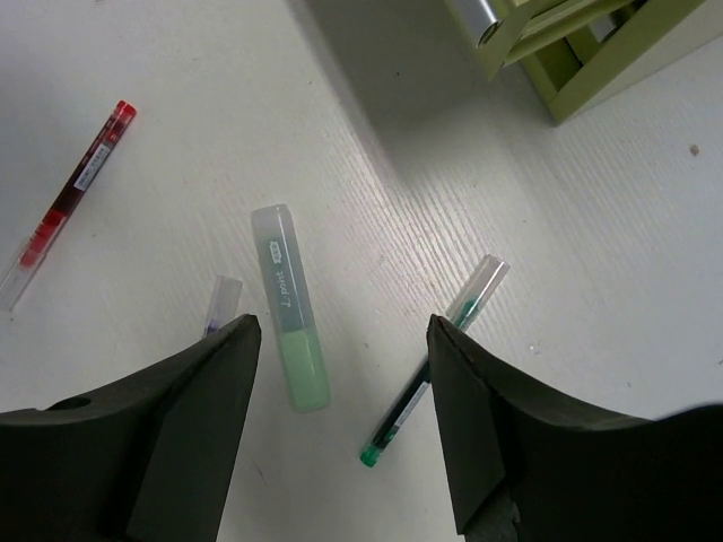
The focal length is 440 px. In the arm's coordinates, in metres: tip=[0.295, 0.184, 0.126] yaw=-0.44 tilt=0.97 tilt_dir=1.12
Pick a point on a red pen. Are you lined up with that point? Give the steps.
Red pen: at (34, 251)
Going straight down, the gripper lands at: (347, 320)
Error right in the picture: about -0.185 m
Error up in the picture: about 0.039 m
Picture right, in the arm's axes = (cos(yaw), sin(yaw)) = (cos(-0.44), sin(-0.44)) = (0.905, -0.426)
Picture up, in the arm's axes = (-sin(yaw), cos(yaw)) = (0.426, 0.905)
Move = error right * picture right + error up * picture up = -0.185 * (0.905, -0.426) + 0.039 * (0.426, 0.905) = (-0.151, 0.114) m
Target = tip + move = (0.295, 0.184) + (-0.151, 0.114) = (0.144, 0.298) m
Length of the move = sqrt((-0.151)^2 + 0.114^2) = 0.189 m
Lined up (within 0.02 m)? 0.189 >= 0.02, so no
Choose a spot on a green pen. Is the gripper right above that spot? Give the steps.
Green pen: at (490, 271)
Going straight down, the gripper lands at: (347, 320)
Error right in the picture: about 0.084 m
Error up in the picture: about 0.031 m
Picture right, in the arm's axes = (cos(yaw), sin(yaw)) = (cos(-0.44), sin(-0.44)) = (0.905, -0.426)
Picture up, in the arm's axes = (-sin(yaw), cos(yaw)) = (0.426, 0.905)
Move = error right * picture right + error up * picture up = 0.084 * (0.905, -0.426) + 0.031 * (0.426, 0.905) = (0.089, -0.008) m
Target = tip + move = (0.295, 0.184) + (0.089, -0.008) = (0.384, 0.176) m
Length of the move = sqrt(0.089^2 + (-0.008)^2) = 0.089 m
Lined up (within 0.02 m)? 0.089 >= 0.02, so no
